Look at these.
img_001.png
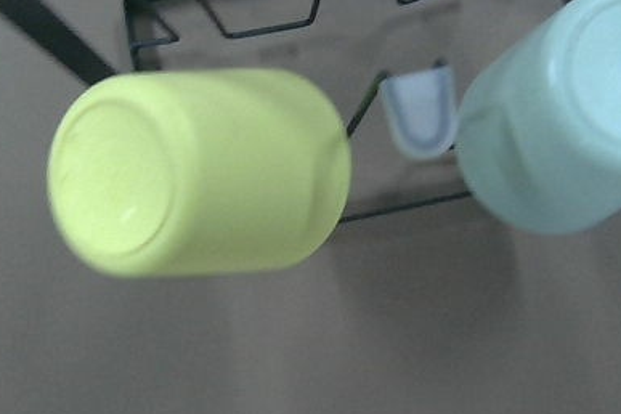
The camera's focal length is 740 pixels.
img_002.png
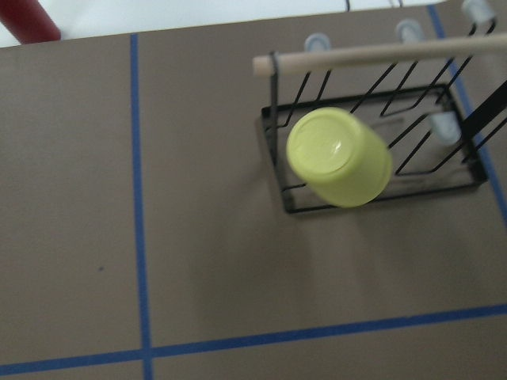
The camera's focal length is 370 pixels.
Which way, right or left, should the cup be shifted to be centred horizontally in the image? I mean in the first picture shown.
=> Right.
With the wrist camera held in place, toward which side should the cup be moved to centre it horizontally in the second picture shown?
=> Left.
